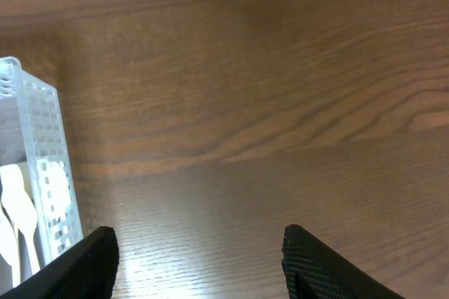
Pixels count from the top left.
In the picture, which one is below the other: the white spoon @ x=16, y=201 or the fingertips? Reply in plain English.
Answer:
In the picture, the fingertips are below the white spoon @ x=16, y=201.
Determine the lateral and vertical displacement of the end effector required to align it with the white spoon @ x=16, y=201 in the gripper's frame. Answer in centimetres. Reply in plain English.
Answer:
Aligning the claw with the white spoon @ x=16, y=201 in gripper coordinates takes 20.5 cm left and 13.1 cm down.
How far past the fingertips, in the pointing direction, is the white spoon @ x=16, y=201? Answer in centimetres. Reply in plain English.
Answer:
Around 20.3 cm forward.
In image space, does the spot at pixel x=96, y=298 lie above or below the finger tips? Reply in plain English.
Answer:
The spot at pixel x=96, y=298 appears below the finger tips in the frame.
